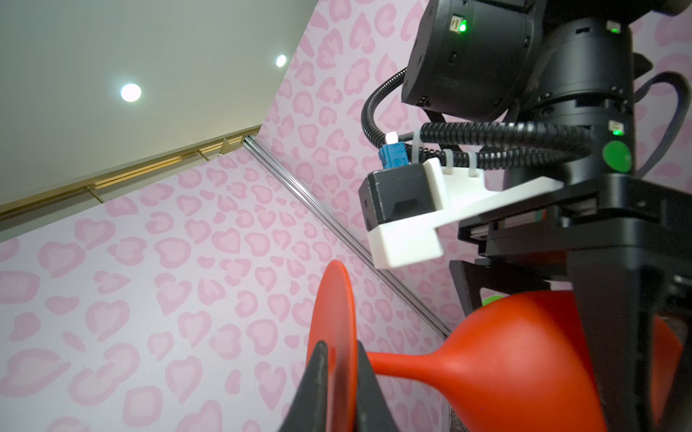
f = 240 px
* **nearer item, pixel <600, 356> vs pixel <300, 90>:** pixel <600, 356>
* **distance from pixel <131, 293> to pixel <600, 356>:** 609 millimetres
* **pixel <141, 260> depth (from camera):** 492 millimetres
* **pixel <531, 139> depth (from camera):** 99 millimetres
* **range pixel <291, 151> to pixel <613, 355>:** 809 millimetres
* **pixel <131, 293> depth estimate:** 453 millimetres
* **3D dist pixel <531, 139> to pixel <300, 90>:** 724 millimetres
